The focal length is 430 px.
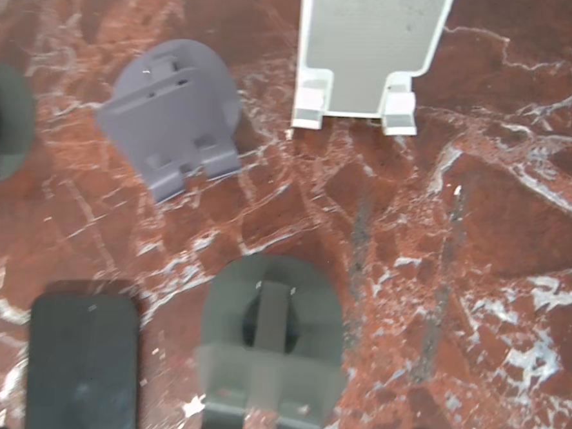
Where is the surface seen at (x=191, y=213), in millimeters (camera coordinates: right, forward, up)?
(-62, 271, 1)

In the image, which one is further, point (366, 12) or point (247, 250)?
point (247, 250)

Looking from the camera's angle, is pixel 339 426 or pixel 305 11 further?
pixel 339 426

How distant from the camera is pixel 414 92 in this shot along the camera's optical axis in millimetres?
284

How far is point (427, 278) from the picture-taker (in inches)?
10.70

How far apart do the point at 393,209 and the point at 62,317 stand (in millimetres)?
210

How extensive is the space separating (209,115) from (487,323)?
7.38 inches

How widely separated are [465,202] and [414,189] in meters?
0.028

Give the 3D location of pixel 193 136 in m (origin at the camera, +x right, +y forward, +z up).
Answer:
(-0.053, 0.236, 0.041)

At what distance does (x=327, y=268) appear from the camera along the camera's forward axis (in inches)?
10.64

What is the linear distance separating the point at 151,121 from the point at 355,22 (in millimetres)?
110

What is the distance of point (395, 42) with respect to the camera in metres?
0.230

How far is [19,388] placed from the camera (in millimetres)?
254

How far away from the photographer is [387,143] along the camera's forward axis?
0.280 metres

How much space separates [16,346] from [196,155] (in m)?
0.164

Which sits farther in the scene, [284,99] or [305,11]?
[284,99]

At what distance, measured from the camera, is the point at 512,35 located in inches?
11.42

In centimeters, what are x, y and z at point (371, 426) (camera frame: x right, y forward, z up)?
(4.4, 26.1, -11.0)

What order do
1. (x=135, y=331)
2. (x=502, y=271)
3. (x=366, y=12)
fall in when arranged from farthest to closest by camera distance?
1. (x=502, y=271)
2. (x=135, y=331)
3. (x=366, y=12)

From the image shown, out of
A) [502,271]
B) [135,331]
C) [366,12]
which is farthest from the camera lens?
[502,271]

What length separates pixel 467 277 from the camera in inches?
10.74

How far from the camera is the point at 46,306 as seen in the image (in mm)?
253

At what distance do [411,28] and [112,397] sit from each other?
0.816ft
